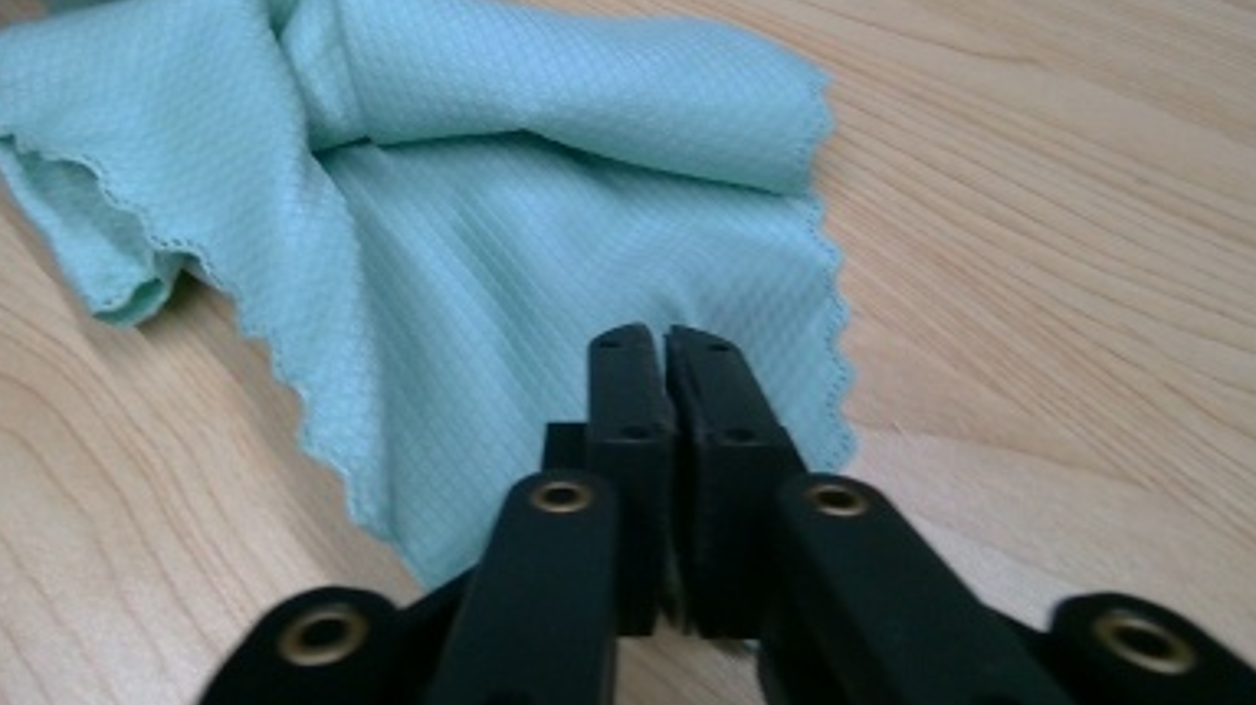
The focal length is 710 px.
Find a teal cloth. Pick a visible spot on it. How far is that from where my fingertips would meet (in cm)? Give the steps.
Where the fingertips would meet: pixel (654, 418), depth ≈ 11.2 cm
Teal cloth: pixel (467, 175), depth ≈ 14.8 cm
Forward = object depth - fingertip depth = 14.8 - 11.2 = 3.6 cm
Right of the fingertips ≈ -3.6 cm
Down from the fingertips ≈ -4.8 cm
Total distance = sqrt(forward^2 + right^2 + down^2) = sqrt(3.6^2 + (-3.6)^2 + (-4.8)^2) = 7.0 cm
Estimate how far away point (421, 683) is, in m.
0.062
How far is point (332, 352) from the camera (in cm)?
10.3
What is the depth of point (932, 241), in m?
0.149
